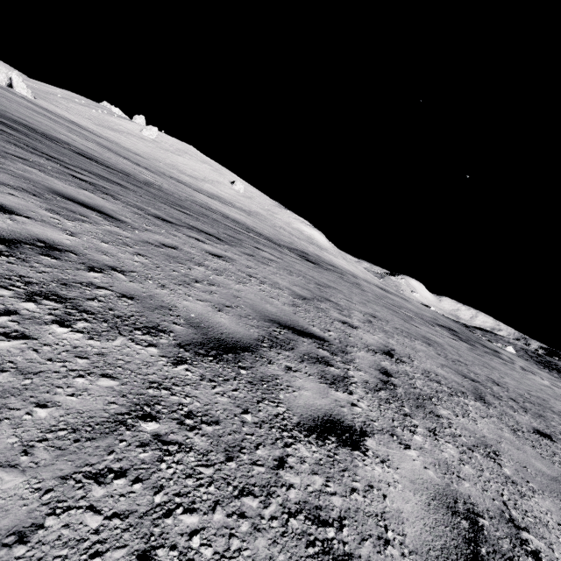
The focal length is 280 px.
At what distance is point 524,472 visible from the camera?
125 inches

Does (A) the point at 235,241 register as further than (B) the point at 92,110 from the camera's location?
No

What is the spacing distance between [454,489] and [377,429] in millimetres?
661

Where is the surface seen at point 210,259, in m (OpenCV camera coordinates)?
(-1.40, -0.43, 5.65)

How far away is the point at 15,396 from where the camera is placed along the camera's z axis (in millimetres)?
1228

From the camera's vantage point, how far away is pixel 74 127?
117 ft

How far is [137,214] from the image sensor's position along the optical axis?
6.29m

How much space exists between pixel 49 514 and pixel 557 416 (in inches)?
478

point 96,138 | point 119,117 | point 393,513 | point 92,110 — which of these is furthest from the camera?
point 119,117

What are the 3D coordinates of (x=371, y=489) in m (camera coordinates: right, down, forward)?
(0.57, 1.31, 1.75)

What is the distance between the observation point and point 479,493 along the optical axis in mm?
2309

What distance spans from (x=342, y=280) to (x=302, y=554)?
58.2 ft

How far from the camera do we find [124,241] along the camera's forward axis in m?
4.00

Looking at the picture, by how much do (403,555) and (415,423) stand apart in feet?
5.82

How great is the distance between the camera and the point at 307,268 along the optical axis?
14328 mm

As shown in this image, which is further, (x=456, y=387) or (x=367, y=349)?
(x=456, y=387)

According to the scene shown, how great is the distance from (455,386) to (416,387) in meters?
1.99

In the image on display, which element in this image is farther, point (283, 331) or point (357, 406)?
point (283, 331)

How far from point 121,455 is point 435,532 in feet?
6.02

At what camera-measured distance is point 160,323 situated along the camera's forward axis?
2.40 meters

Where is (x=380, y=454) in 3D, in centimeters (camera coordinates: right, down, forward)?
(77, 134, 215)

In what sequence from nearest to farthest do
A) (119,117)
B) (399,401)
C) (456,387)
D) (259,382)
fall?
(259,382), (399,401), (456,387), (119,117)

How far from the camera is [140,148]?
56062 millimetres
